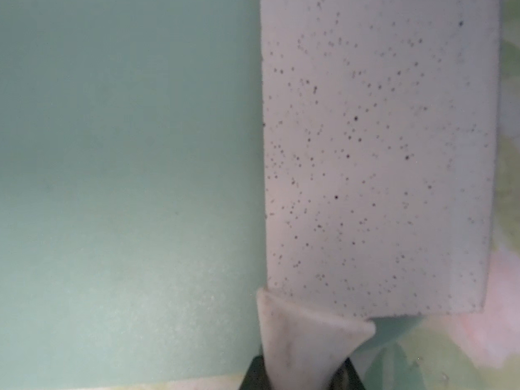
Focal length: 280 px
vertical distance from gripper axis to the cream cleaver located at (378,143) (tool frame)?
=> Around 6.5 cm up, I think.
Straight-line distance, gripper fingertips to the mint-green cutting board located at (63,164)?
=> My estimate: 10.3 cm.
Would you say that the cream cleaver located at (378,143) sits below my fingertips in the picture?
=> No.
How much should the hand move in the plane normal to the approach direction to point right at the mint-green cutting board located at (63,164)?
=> It's 8.1 cm to the left and 5.6 cm up in the gripper's frame.
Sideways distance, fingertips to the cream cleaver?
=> About 2.2 cm to the right, I think.
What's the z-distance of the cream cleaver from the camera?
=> I'd estimate 8.5 cm.
